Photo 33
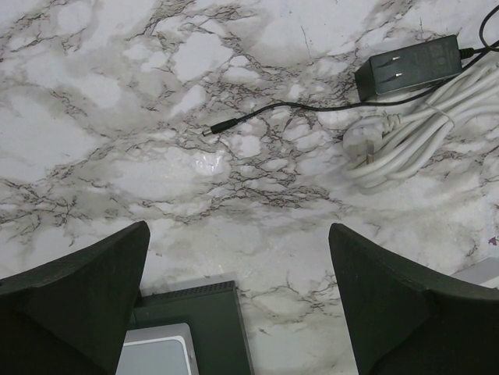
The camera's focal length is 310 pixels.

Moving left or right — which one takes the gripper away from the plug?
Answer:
Left
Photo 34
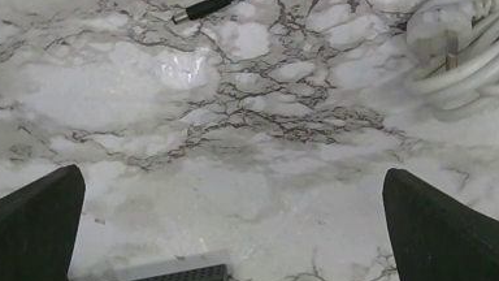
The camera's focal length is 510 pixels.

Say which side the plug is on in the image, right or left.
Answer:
Right
